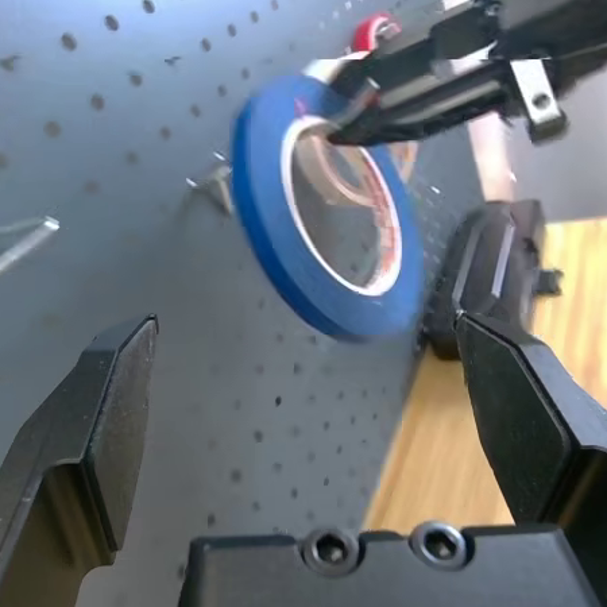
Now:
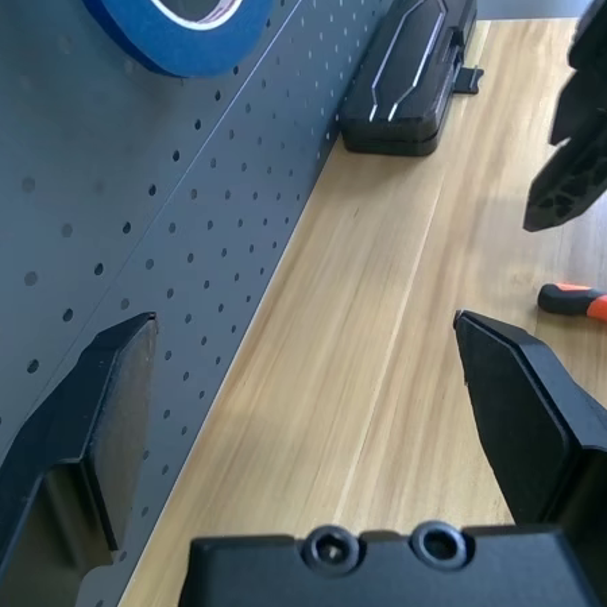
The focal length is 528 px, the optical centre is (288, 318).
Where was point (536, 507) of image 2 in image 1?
on the gripper
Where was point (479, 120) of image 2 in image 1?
[567, 323]
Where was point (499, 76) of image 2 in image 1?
[581, 276]
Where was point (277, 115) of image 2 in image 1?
[369, 340]
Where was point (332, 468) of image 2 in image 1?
out of view
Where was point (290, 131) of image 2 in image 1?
[382, 351]
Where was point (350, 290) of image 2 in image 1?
[456, 508]
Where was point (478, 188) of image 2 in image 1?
hidden
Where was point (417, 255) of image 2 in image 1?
hidden
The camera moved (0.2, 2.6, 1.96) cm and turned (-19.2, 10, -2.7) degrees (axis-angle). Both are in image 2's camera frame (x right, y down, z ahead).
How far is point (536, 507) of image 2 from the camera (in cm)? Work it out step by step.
Same point in image 1: it moves with the camera, so can't triangulate
Depth by eye ≈ 9.1 cm
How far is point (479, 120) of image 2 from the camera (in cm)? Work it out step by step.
Same point in image 1: (567, 323)
Lens distortion: small
With the camera's turn undone = (567, 323) rotated by (19.2, -10, 2.7) degrees = (471, 157)
Disparity in y = 157 - 120 = 37 px
Pixels from centre = 157 - 318 = -161 px
Depth = (focal length · move down - pixels from centre · move ahead) / disparity = (528 · 2.6 - (-161) · 1.96) / 37 = (1372.8 - (-315.56)) / 37 = 1688.36 / 37 = 45.6 cm
